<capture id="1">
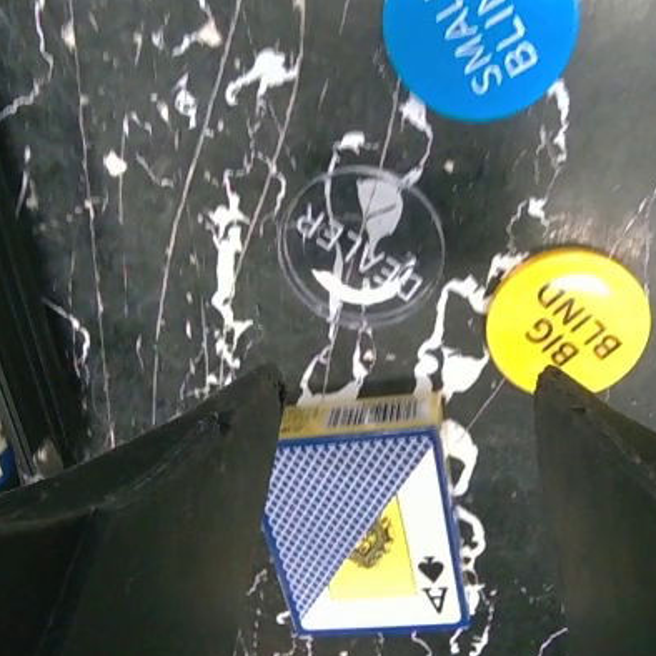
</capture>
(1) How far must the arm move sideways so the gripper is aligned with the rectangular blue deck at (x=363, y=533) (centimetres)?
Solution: 1.4 centimetres left
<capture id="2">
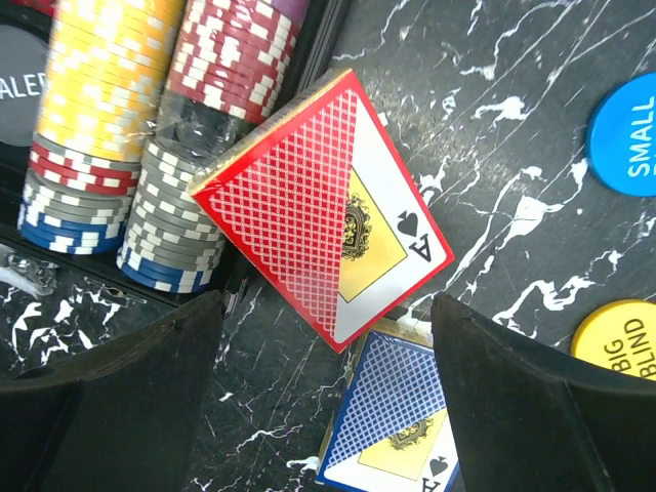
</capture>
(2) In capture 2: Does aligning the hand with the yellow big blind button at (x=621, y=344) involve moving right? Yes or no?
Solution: yes
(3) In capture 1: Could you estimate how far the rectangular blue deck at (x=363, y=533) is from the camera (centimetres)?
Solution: approximately 22.1 centimetres
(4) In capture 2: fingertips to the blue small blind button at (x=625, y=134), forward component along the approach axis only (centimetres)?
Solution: approximately 6.3 centimetres
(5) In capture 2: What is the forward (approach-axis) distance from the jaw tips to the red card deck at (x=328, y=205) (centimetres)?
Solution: approximately 2.2 centimetres
